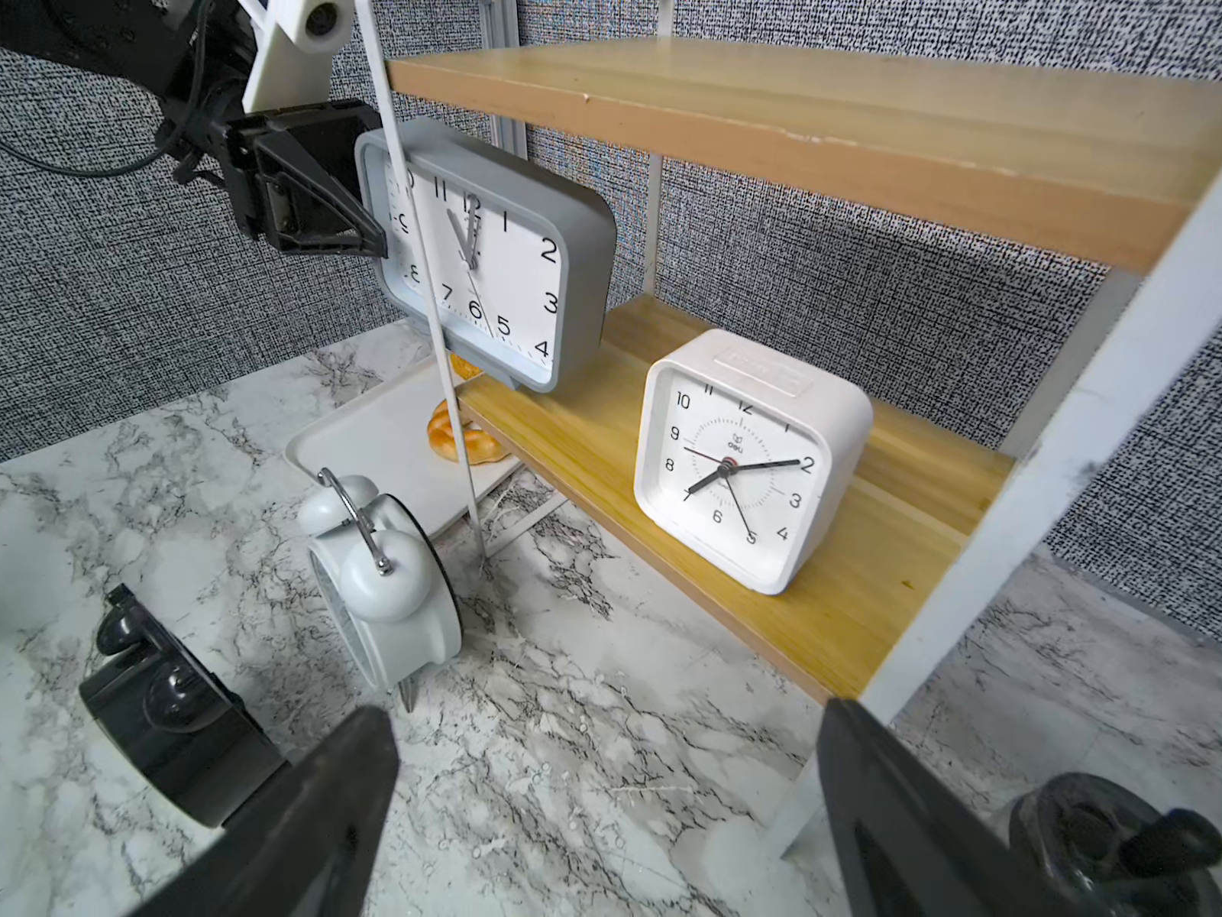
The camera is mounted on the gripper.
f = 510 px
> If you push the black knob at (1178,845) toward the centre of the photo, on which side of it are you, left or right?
right
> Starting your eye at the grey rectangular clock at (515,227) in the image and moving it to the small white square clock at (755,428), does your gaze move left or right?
right
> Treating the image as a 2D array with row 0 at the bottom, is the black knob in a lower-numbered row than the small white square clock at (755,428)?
yes
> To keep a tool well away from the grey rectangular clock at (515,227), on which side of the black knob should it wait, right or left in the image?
right
